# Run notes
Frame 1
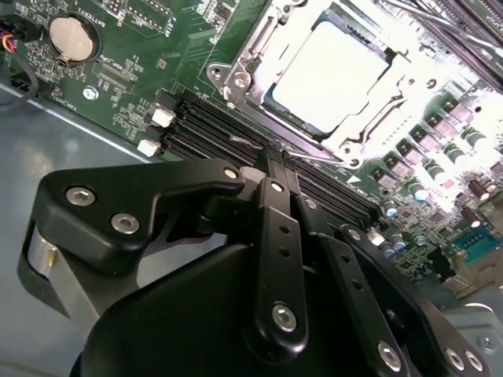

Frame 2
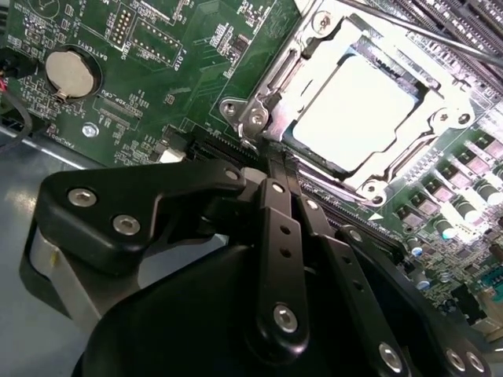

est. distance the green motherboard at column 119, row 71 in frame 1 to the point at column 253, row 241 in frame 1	125mm
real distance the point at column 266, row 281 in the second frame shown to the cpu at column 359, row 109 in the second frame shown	96mm
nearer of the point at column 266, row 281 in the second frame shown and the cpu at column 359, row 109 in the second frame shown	the point at column 266, row 281 in the second frame shown
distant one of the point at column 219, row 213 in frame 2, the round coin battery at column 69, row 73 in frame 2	the round coin battery at column 69, row 73 in frame 2
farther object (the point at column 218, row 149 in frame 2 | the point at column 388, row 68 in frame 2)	the point at column 218, row 149 in frame 2
